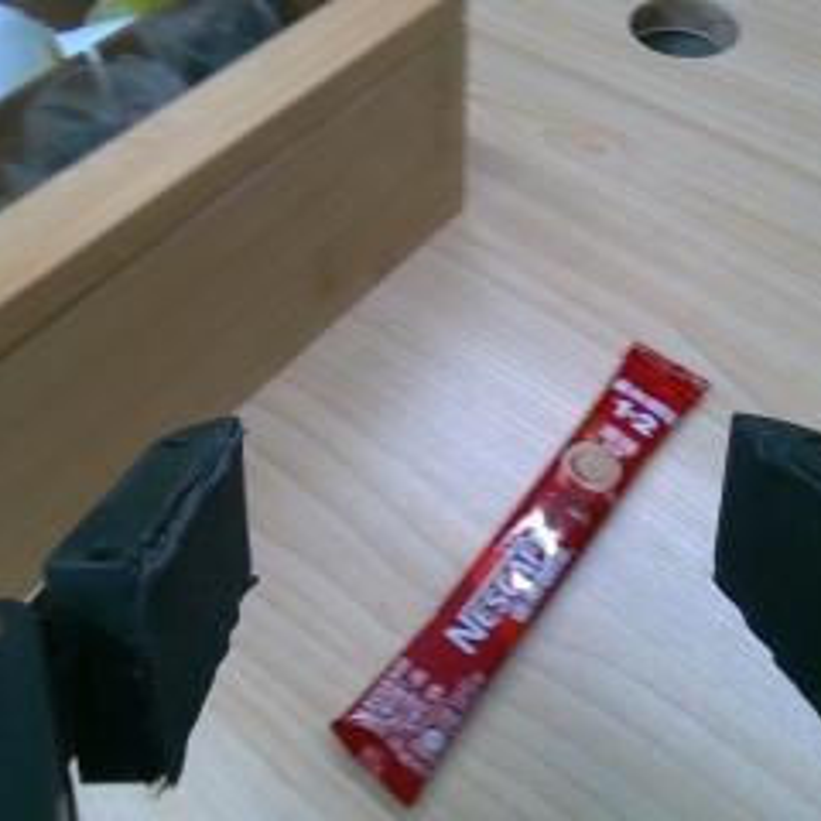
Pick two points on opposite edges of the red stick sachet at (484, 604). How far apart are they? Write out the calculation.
Real size ≈ 14.7 cm
Opposite edges: (368, 769), (661, 356)
Apparent size = √((661 − 368)² + (769 − 356)²) = 506 px
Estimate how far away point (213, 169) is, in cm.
17.8
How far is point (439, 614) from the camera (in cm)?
19.0
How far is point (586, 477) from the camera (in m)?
0.209
